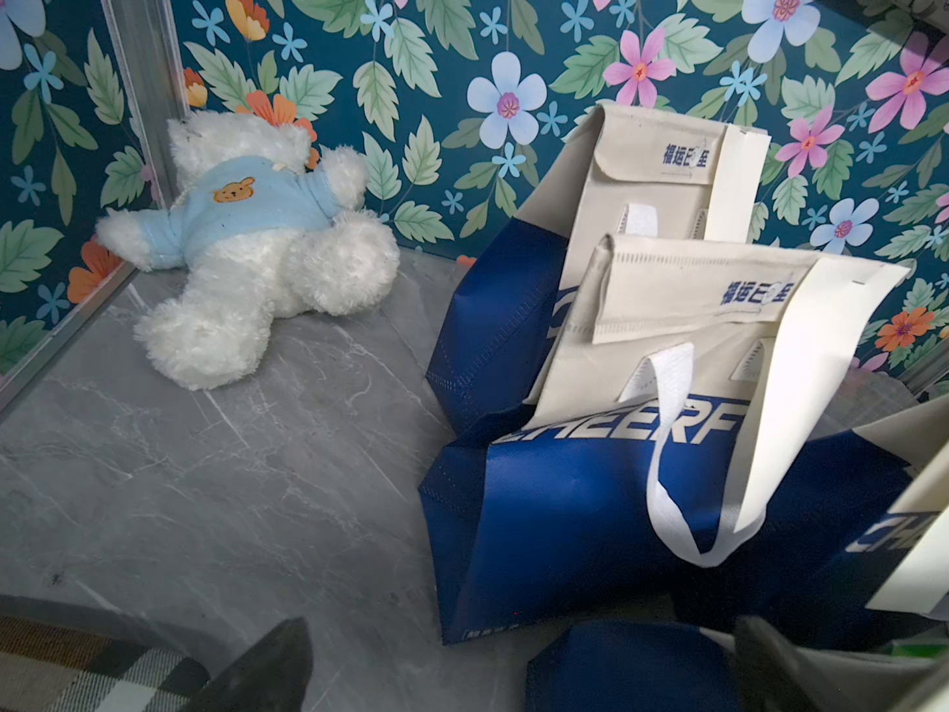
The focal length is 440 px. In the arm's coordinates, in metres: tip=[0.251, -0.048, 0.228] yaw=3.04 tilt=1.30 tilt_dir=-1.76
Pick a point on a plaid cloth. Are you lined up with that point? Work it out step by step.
Plaid cloth: at (26, 677)
Where the gripper would land if lowered vertically: below the image
Offset right in the image ~ -0.177 m
Offset up in the image ~ 0.027 m
Image right, in the arm's axes = (cos(yaw), sin(yaw)) = (cos(3.04), sin(3.04)) = (-0.995, 0.101)
Image up, in the arm's axes = (-sin(yaw), cos(yaw)) = (-0.101, -0.995)
Move = offset right * image right + offset up * image up = -0.177 * (-0.995, 0.101) + 0.027 * (-0.101, -0.995) = (0.173, -0.045) m
Target = tip + move = (0.251, -0.048) + (0.173, -0.045) = (0.424, -0.093) m
Length of the move = sqrt(0.173**2 + (-0.045)**2) = 0.179 m
Lined up (within 0.02 m)? 0.179 >= 0.02, so no
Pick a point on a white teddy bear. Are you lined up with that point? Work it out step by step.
White teddy bear: at (249, 236)
Where the gripper would land if lowered vertically: below the image
Offset right in the image ~ -0.202 m
Offset up in the image ~ 0.316 m
Image right, in the arm's axes = (cos(yaw), sin(yaw)) = (cos(3.04), sin(3.04)) = (-0.995, 0.101)
Image up, in the arm's axes = (-sin(yaw), cos(yaw)) = (-0.101, -0.995)
Move = offset right * image right + offset up * image up = -0.202 * (-0.995, 0.101) + 0.316 * (-0.101, -0.995) = (0.169, -0.335) m
Target = tip + move = (0.251, -0.048) + (0.169, -0.335) = (0.420, -0.383) m
Length of the move = sqrt(0.169**2 + (-0.335)**2) = 0.375 m
Lined up (within 0.02 m)? 0.375 >= 0.02, so no
